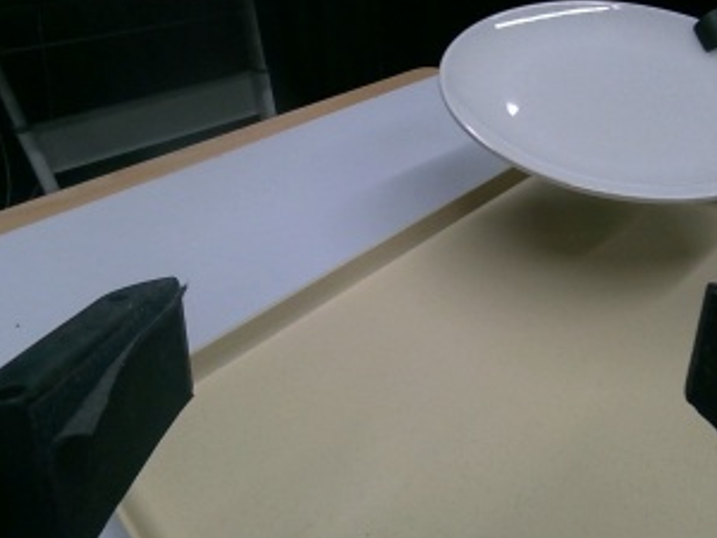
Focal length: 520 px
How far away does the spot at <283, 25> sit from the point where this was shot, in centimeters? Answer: 166.3
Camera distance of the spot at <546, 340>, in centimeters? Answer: 25.4
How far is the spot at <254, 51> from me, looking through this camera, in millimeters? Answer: 1759
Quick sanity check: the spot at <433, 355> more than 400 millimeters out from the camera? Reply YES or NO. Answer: NO
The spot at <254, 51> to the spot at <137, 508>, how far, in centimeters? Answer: 178.2
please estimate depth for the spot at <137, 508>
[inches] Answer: 7.7
